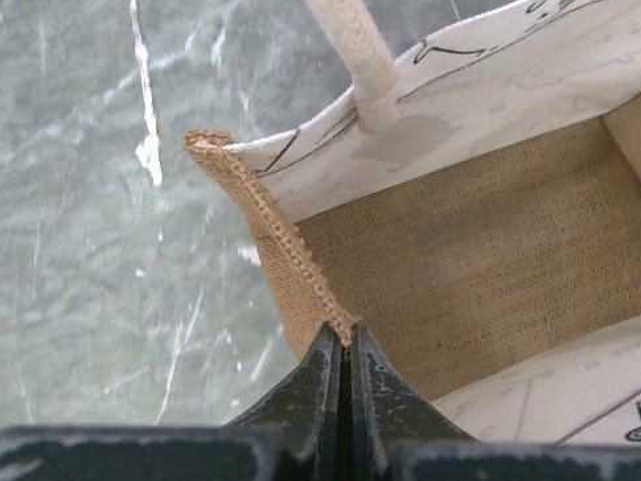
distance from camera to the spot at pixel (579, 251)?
29.1 centimetres, roughly.
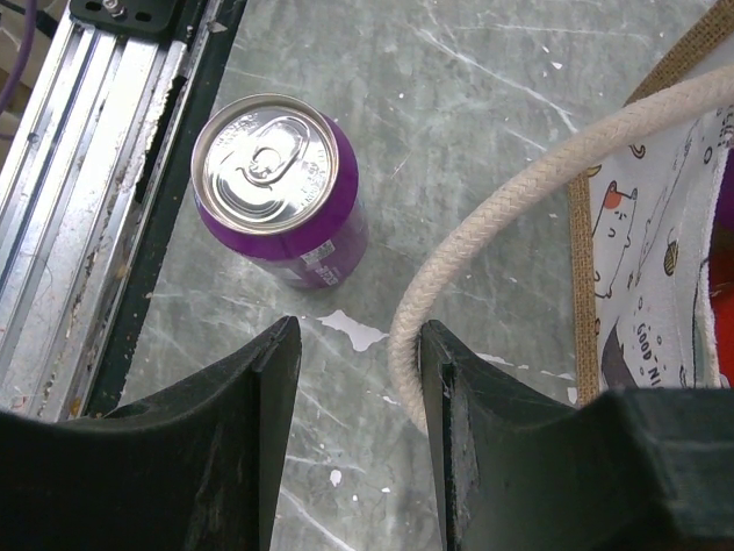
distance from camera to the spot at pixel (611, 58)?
28.6 centimetres, roughly.
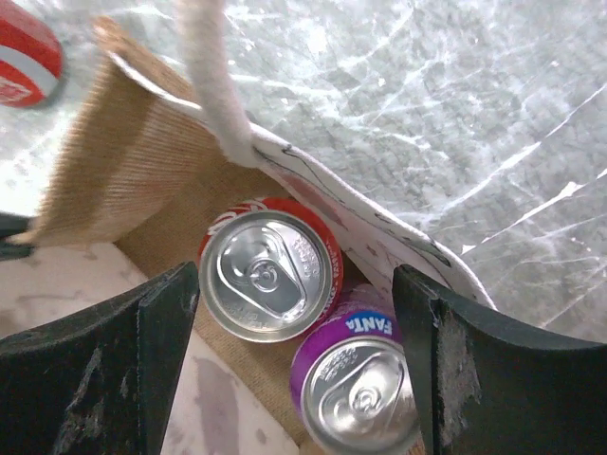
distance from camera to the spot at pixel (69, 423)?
7.0 centimetres, roughly.
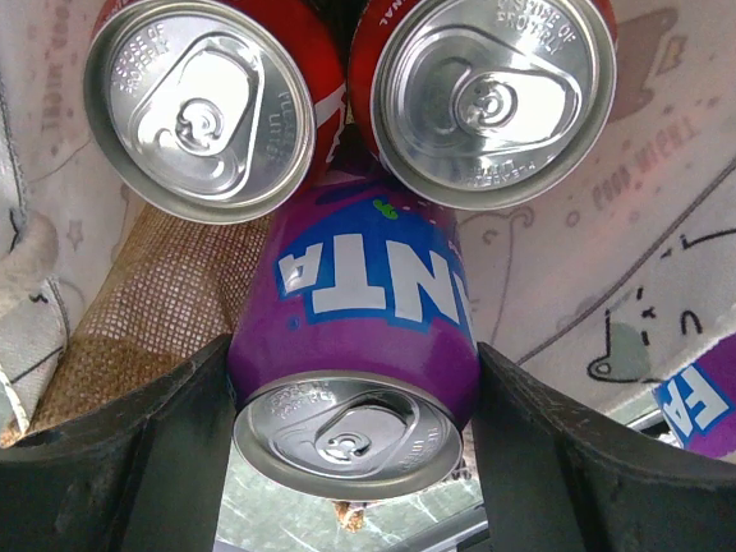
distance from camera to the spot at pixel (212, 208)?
13.1 centimetres, roughly.
